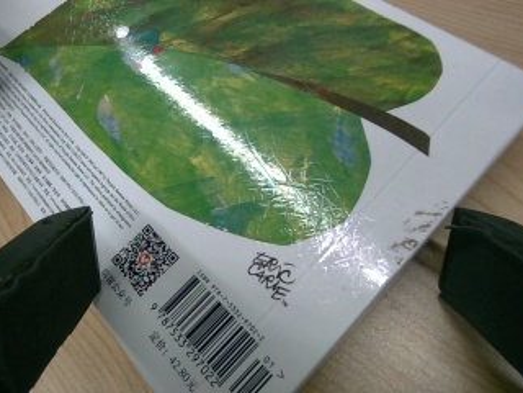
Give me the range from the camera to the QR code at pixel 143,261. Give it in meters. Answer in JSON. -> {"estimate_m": 0.087}
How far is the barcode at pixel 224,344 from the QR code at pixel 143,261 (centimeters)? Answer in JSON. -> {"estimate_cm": 2.8}
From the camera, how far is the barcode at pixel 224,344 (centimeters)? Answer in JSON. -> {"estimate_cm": 7.5}
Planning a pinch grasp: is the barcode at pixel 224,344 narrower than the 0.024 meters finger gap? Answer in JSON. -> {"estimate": true}
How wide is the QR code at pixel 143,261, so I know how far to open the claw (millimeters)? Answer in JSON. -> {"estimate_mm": 12}
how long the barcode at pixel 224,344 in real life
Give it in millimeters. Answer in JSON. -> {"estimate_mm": 21}
